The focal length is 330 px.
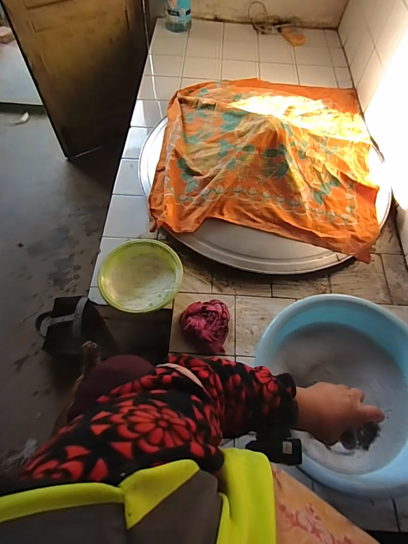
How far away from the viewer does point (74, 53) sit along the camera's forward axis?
154.9 cm

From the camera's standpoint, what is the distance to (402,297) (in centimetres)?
84.3

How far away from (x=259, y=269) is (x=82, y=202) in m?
1.38

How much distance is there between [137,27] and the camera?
161.3 cm

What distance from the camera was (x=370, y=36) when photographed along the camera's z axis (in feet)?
3.84

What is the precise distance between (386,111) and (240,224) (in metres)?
0.71

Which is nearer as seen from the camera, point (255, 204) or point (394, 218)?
point (255, 204)

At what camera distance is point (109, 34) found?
1568mm

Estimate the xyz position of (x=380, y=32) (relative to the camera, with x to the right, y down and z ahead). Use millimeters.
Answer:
(597, -808, 1098)

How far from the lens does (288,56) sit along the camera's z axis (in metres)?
1.36

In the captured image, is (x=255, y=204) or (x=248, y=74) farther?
(x=248, y=74)

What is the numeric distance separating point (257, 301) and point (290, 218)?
0.23 metres

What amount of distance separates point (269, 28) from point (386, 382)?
1.51 metres

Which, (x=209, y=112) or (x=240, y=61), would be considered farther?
(x=240, y=61)

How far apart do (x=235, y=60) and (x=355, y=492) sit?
1.48 metres

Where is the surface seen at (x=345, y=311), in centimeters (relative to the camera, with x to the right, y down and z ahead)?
(31.2, 8.6, 71.6)

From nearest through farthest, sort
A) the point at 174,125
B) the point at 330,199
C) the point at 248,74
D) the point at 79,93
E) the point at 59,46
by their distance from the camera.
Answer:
the point at 330,199 < the point at 174,125 < the point at 248,74 < the point at 59,46 < the point at 79,93

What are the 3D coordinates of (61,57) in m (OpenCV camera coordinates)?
(-0.672, -1.008, 1.531)

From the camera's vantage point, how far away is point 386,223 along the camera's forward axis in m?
0.94

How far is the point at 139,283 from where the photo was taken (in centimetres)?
83.5

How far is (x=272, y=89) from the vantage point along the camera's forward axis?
1.20 metres

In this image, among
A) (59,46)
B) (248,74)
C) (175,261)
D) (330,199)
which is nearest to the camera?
(175,261)

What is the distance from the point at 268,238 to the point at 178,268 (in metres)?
0.25
